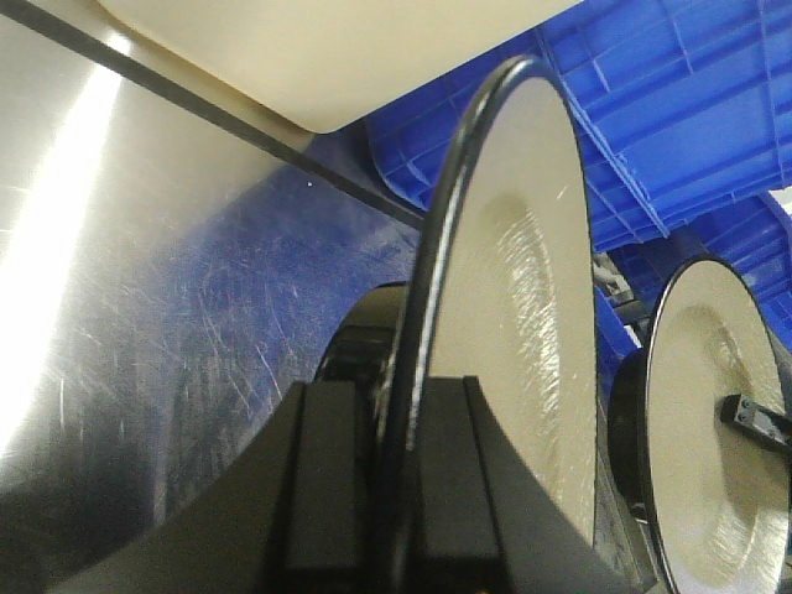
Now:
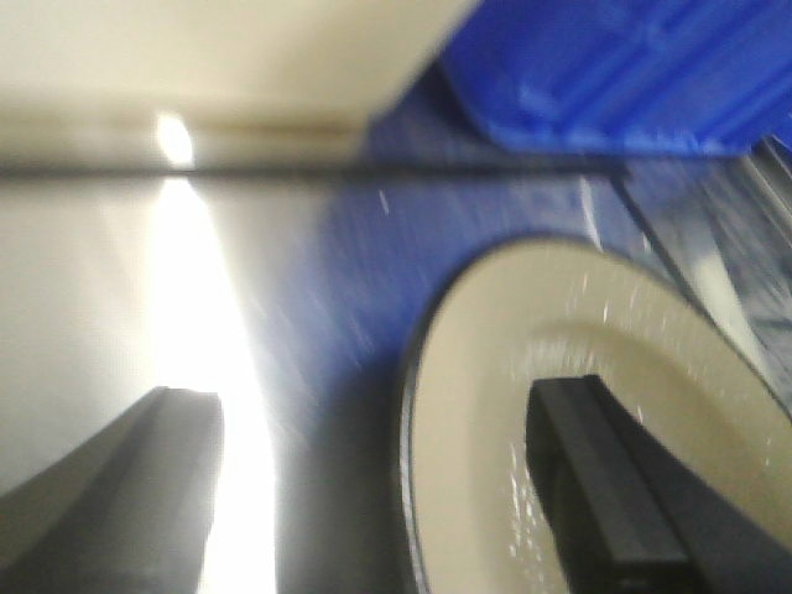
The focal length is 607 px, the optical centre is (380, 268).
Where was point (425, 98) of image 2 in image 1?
[351, 141]
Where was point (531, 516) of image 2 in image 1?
hidden
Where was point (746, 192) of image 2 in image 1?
hidden
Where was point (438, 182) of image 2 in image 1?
[343, 192]
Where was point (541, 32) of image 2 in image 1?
[433, 132]
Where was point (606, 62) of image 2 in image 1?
hidden
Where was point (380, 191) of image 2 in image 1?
[309, 178]
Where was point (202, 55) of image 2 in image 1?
[252, 51]
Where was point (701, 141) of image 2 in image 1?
hidden
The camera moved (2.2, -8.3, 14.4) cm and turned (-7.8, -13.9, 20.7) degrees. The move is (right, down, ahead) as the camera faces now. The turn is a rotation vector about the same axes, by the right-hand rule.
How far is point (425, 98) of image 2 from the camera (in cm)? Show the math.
In image 1: (351, 141)
Lens distortion: small
With the camera's turn undone = (351, 141) rotated by (7.8, 13.9, -20.7) degrees = (437, 44)
Shift in y = 44 - 98 = -54 px
Pixels from centre = 44 - 268 = -224 px
Depth = (focal length * move down - pixels from centre * move ahead) / shift = (607 * (-8.3) - (-224) * 14.4) / (-54) = (-5038.1 - (-3225.6)) / (-54) = -1812.5 / (-54) = 33.6 cm
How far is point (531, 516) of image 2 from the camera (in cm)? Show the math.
In image 1: hidden, so can't triangulate
Depth: about 21.0 cm
